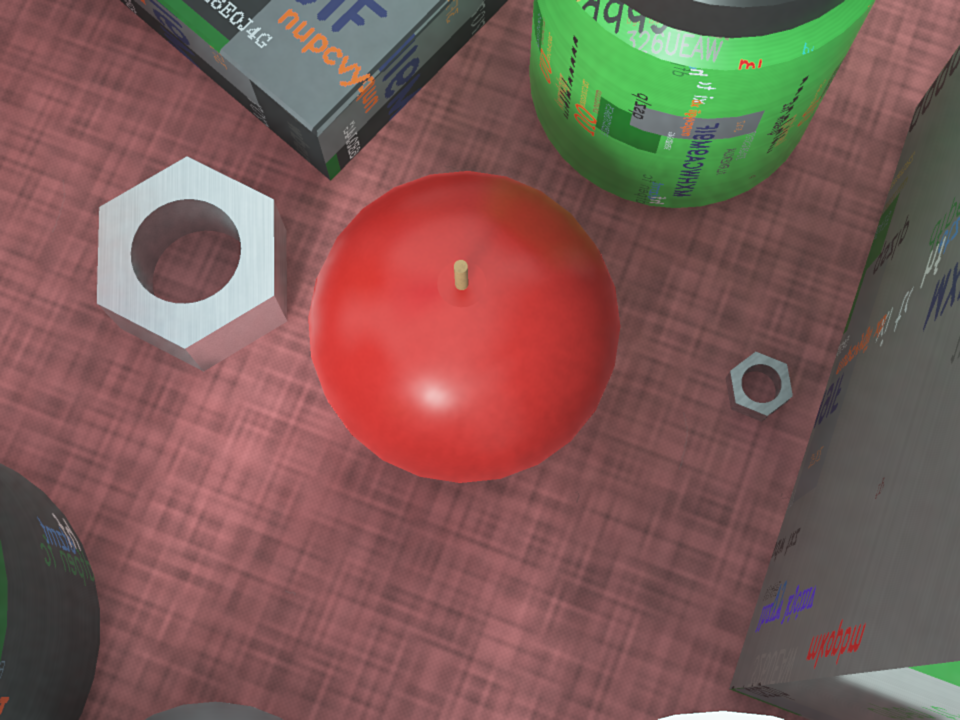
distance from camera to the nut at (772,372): 30.9 centimeters
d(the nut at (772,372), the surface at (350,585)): 10.6 centimeters
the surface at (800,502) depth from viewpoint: 29.0 centimeters
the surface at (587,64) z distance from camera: 27.0 centimeters
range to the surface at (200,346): 29.9 centimeters
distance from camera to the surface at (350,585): 30.2 centimeters
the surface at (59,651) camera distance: 26.7 centimeters
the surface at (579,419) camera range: 27.4 centimeters
